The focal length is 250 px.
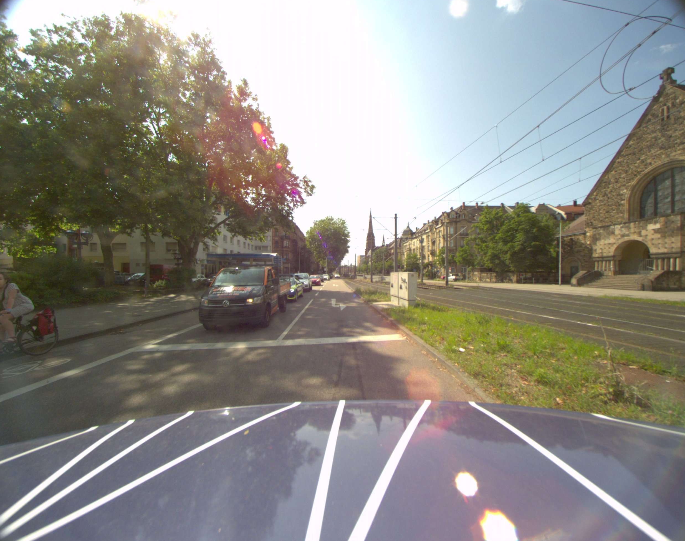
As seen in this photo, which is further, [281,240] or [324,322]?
[281,240]

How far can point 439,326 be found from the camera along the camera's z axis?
656 cm

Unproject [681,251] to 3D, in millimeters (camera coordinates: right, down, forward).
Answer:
(29661, -1623, 22077)

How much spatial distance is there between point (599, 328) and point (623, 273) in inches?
1205

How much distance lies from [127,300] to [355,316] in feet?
46.8

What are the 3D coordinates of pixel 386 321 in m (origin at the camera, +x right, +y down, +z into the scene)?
(1.41, 1.66, 8.13)

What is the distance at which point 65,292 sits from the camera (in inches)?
440

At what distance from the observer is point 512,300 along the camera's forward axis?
45.1 ft

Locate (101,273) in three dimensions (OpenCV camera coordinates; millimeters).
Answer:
(-12122, 156, 12723)

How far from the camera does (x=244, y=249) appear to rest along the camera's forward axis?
209ft

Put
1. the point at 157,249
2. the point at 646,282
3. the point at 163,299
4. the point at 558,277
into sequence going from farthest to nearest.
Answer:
the point at 157,249
the point at 558,277
the point at 646,282
the point at 163,299

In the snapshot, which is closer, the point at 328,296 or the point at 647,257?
the point at 328,296

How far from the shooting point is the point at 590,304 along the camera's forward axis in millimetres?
12297

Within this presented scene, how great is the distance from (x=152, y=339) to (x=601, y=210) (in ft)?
152

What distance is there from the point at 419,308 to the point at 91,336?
10.4 meters

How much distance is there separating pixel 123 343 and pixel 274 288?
4.18 metres

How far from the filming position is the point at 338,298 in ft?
56.0

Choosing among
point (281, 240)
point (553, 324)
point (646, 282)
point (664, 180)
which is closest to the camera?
point (553, 324)

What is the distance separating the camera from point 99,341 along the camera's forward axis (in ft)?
22.9

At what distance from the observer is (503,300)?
14.1 metres

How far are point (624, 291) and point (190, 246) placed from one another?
4127 centimetres

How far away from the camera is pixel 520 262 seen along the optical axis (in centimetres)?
3658

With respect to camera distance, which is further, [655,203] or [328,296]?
[655,203]
